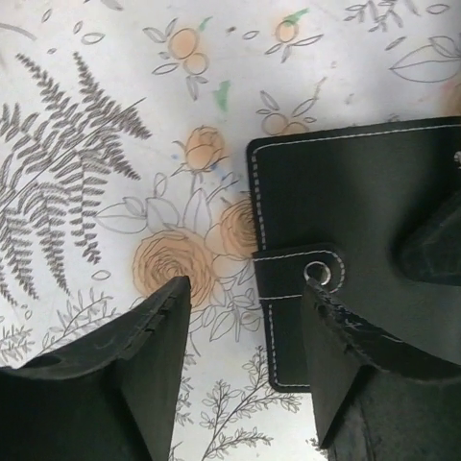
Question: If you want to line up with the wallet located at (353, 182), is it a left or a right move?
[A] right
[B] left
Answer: A

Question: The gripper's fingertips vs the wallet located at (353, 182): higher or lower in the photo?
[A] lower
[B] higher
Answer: A

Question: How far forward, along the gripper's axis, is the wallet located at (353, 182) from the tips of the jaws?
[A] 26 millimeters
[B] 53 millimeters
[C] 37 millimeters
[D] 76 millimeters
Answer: C

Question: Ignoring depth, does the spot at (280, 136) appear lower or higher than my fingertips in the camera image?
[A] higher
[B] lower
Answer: A

